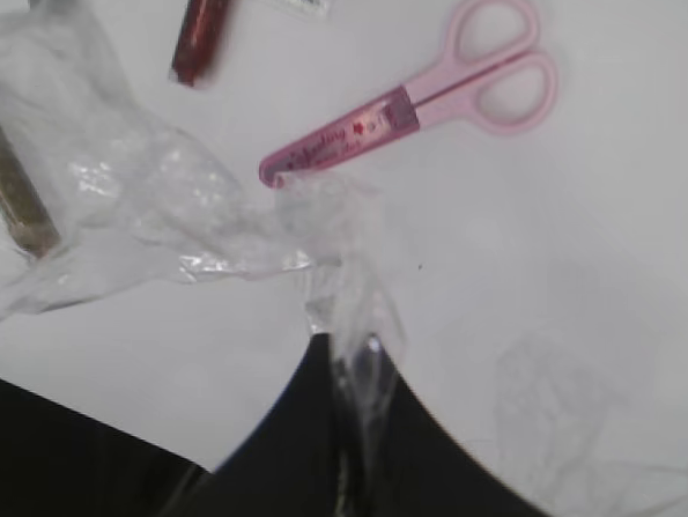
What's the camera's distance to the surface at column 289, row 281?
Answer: approx. 25.5 cm
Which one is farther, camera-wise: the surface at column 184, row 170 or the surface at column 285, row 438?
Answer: the surface at column 184, row 170
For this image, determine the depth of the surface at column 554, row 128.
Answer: approx. 22.3 cm
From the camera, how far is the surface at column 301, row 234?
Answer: approx. 24.8 cm
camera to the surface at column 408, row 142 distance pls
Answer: approx. 23.1 cm
